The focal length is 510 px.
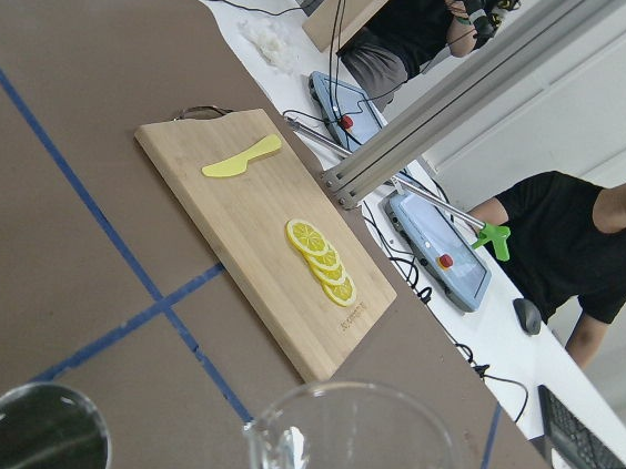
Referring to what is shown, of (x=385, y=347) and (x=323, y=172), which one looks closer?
(x=385, y=347)

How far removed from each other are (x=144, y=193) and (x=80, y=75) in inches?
5.99

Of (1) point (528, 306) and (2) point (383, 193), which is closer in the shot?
(2) point (383, 193)

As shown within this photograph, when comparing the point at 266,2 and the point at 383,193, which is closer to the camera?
the point at 383,193

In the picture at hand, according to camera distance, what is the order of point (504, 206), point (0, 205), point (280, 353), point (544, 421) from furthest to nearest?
point (504, 206) > point (544, 421) > point (280, 353) > point (0, 205)

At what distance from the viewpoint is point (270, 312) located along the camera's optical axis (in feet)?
1.723

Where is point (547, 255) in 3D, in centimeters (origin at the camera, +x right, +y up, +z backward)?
(73.9, -6.6, -163.5)

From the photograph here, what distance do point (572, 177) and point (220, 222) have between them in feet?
4.766

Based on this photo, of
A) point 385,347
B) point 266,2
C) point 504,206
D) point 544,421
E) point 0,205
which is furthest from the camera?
point 504,206

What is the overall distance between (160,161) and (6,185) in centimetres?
15.7

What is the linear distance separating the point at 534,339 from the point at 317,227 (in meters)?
0.890

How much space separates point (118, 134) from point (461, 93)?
0.413m

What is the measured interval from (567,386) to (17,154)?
131.3cm

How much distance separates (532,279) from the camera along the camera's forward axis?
1.668m

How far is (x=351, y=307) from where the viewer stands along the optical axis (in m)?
0.625

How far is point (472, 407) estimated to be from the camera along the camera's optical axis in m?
0.731

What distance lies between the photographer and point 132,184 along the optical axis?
508mm

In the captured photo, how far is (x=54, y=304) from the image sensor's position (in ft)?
1.276

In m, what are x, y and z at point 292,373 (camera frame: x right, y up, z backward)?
(-0.021, -0.141, -0.524)

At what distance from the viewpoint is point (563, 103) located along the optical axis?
231.1cm

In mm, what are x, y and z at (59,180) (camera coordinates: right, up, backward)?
(-225, 48, -450)

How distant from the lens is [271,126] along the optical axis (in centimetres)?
71.9

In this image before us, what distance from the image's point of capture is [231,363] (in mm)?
477
